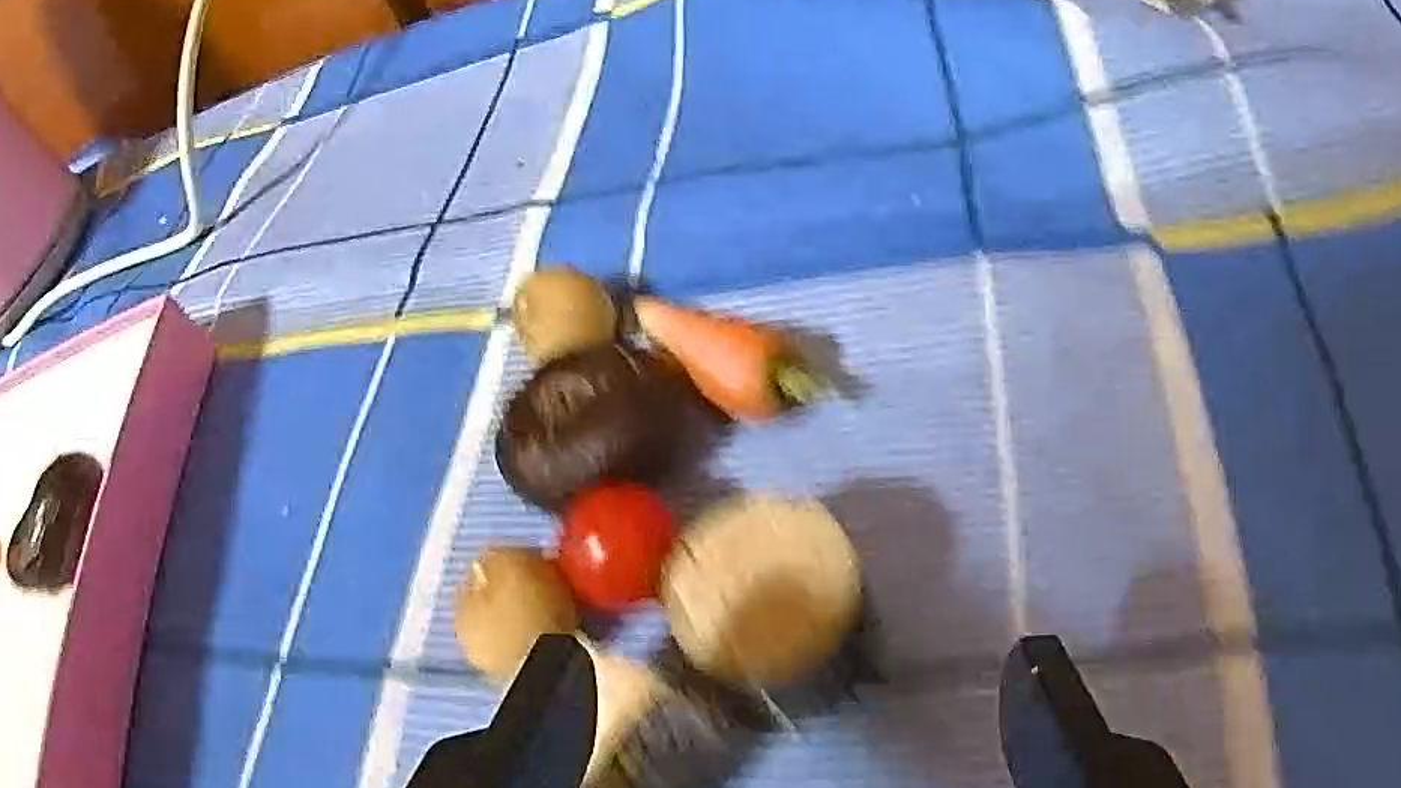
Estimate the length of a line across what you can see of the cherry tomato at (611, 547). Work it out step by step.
Real size ≈ 2.5 cm
Endpoints: (593, 606), (632, 484)
Size in pixels = sqrt((632 - 593)^2 + (606 - 484)^2) = 128 px
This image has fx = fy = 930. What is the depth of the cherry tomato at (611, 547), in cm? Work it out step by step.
Depth = focal length * real size / size in pixels = 930 * 2.5 / 128 = 18.2 cm
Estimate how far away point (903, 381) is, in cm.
20.7
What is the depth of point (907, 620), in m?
0.171
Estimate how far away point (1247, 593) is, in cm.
15.6
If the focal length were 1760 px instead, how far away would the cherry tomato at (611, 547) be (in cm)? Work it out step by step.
Depth = focal length * real size / size in pixels = 1760 * 2.5 / 128 = 34.4 cm
